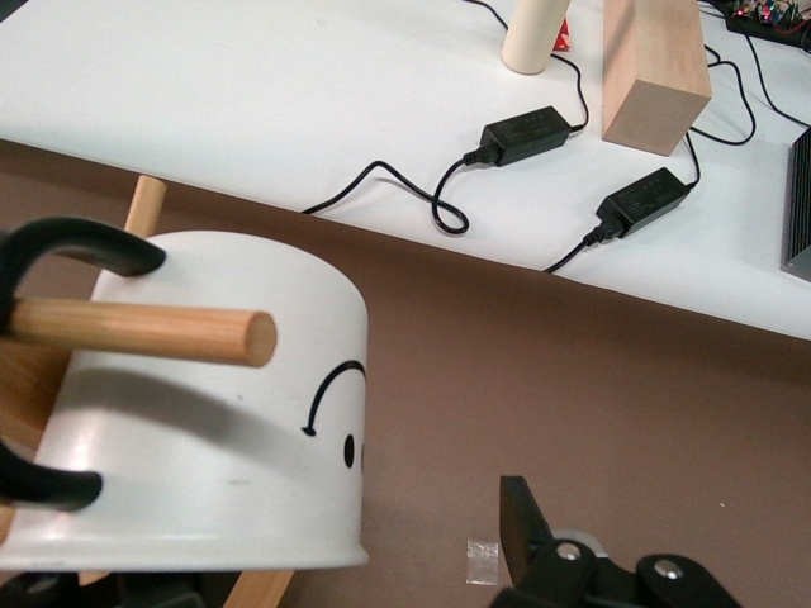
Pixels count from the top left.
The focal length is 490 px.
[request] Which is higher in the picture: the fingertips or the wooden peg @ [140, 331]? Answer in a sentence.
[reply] The wooden peg @ [140, 331] is higher in the picture.
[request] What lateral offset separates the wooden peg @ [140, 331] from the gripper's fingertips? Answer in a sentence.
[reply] Laterally, the wooden peg @ [140, 331] lies away from the gripper tips by 3.6 centimeters left.
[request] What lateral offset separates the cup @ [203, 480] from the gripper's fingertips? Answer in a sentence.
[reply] Laterally, the cup @ [203, 480] lies away from the gripper tips by 3.5 centimeters left.
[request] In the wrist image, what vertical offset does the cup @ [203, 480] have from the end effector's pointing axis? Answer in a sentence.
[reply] In the wrist view, the vertical jog that puts the tool tip in line with the cup @ [203, 480] is 3.0 centimeters up.
